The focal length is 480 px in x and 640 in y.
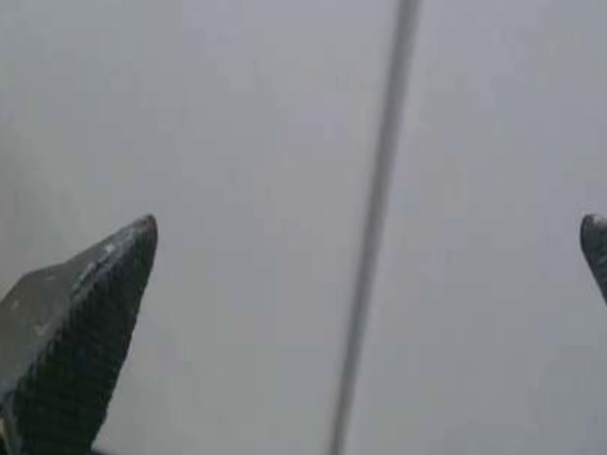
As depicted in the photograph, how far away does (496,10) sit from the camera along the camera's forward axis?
1.344 ft

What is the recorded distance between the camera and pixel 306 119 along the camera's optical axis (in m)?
0.482

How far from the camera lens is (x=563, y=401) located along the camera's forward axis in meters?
0.488

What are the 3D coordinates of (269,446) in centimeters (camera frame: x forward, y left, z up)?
(60.6, 4.2, -20.6)

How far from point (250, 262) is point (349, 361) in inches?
5.47

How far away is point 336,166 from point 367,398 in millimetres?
206

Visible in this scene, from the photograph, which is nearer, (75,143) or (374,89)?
(374,89)

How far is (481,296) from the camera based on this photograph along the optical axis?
481 mm

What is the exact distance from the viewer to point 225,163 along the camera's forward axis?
518mm

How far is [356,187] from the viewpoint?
48.7cm

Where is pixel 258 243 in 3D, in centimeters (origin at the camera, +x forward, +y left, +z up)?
(53.3, 4.9, -1.3)

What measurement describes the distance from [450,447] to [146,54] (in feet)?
1.513

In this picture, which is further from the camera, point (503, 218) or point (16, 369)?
point (503, 218)

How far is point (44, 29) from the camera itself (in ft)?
1.755

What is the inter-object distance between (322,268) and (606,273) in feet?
1.365

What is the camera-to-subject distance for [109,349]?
100 millimetres

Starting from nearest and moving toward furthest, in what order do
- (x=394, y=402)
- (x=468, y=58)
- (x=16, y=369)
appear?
(x=16, y=369)
(x=468, y=58)
(x=394, y=402)

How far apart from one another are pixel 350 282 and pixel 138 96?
10.67 inches

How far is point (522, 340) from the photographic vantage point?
1.582 feet

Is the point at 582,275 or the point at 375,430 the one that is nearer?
the point at 582,275

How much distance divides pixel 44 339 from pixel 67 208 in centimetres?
56.0

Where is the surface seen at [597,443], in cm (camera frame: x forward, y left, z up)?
(49.0, -30.8, -17.0)

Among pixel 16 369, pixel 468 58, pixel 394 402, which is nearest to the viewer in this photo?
pixel 16 369
